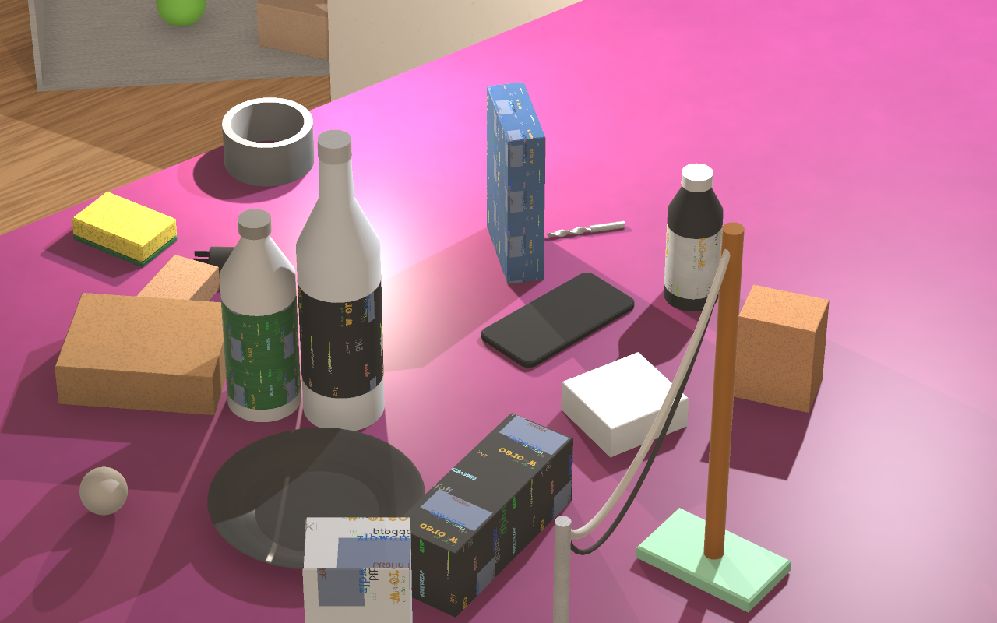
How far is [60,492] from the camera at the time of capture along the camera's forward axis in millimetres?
2747

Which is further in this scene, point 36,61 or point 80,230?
point 36,61

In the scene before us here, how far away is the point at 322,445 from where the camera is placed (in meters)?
2.78

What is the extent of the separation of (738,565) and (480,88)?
0.82 m

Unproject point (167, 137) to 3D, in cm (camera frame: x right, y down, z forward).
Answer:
(-47.2, -24.8, 433.2)

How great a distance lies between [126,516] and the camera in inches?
107.11

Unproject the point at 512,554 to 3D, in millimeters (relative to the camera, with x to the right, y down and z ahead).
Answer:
(12, 214, 2670)

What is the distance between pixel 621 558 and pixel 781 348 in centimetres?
27.2

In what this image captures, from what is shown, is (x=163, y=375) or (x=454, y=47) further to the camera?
(x=454, y=47)

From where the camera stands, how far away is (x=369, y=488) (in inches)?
108.11

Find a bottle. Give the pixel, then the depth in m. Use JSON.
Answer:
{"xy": [260, 324], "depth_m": 2.759}

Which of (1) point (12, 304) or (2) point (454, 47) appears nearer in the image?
(1) point (12, 304)

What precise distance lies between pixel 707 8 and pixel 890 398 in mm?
710

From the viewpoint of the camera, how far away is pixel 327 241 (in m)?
2.70

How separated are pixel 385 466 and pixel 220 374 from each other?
0.20 metres

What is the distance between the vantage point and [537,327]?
293.1cm

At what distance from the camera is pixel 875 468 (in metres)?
2.78

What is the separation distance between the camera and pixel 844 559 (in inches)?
105.43
